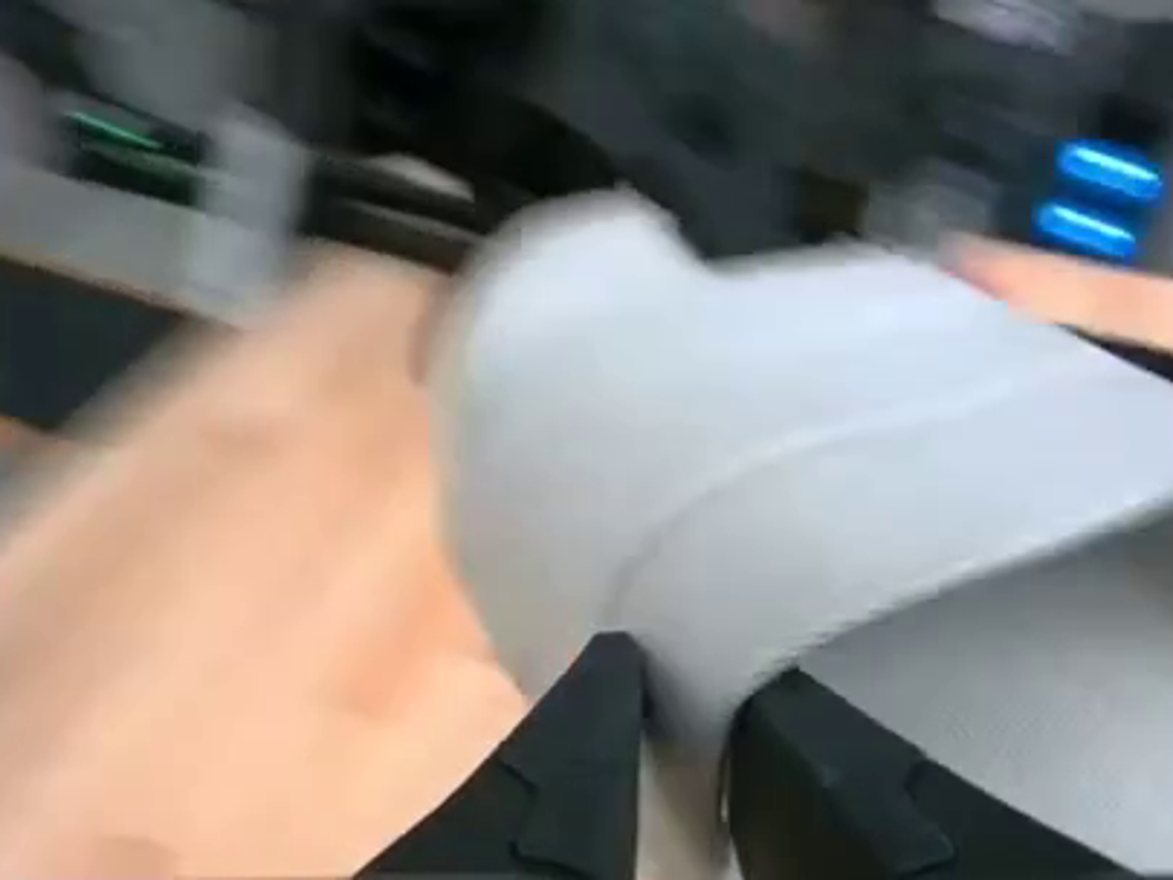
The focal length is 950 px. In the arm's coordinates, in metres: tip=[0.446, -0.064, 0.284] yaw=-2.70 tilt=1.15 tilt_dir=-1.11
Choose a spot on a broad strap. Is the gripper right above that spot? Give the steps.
Broad strap: at (687, 652)
Spot straight below the gripper: (701, 674)
Error right in the picture ≈ -0.002 m
Error up in the picture ≈ -0.005 m, after correcting for the viewing angle (in raw pixels, the point is above the landing spot)
Picture right, in the arm's axes = (cos(yaw), sin(yaw)) = (cos(-2.70), sin(-2.70)) = (-0.904, -0.427)
Picture up, in the arm's axes = (-sin(yaw), cos(yaw)) = (0.427, -0.904)
Move = error right × picture right + error up × picture up = -0.002 × (-0.904, -0.427) + (-0.005) × (0.427, -0.904) = (0.000, 0.005) m
New position = tip + move = (0.446, -0.064) + (0.000, 0.005) = (0.446, -0.059) m
Length of the move = √(0.000² + 0.005²) = 0.005 m
Lined up (within 0.02 m)? 0.005 < 0.02, so yes
